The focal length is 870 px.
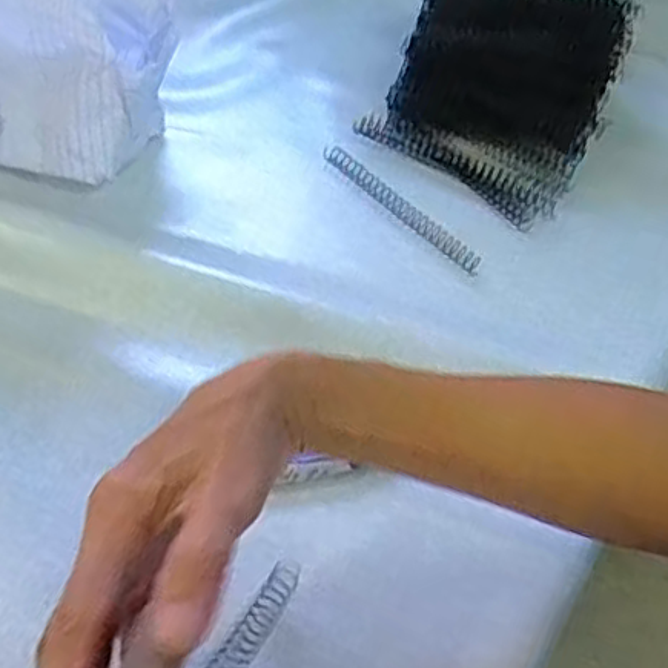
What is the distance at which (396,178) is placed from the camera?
0.633m

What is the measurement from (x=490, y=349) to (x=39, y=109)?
32.1 centimetres

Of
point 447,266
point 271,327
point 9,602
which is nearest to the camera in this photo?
point 9,602

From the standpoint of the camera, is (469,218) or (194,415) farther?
(469,218)

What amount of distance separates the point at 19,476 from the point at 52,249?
161 millimetres

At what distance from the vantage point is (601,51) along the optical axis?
672 millimetres

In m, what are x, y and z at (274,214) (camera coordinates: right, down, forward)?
(-0.041, -0.082, 0.595)

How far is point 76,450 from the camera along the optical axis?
0.455 m

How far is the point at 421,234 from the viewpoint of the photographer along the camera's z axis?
0.597 m

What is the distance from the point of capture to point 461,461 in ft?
1.186

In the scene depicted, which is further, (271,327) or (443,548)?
(271,327)

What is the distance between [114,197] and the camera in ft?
1.939

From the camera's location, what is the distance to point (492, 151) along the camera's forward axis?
0.659 m

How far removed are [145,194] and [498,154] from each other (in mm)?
264

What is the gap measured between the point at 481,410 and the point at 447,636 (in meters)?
0.118

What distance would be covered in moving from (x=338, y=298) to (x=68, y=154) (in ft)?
0.659

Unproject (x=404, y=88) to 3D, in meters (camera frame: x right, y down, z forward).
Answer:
(0.056, -0.194, 0.686)

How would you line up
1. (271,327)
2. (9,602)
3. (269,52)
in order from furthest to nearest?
(269,52), (271,327), (9,602)

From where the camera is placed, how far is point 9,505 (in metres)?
0.432

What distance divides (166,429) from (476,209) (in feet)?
1.163

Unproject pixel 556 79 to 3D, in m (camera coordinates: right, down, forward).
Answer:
(0.173, -0.198, 0.673)

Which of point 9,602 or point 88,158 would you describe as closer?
point 9,602

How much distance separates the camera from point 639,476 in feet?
1.165
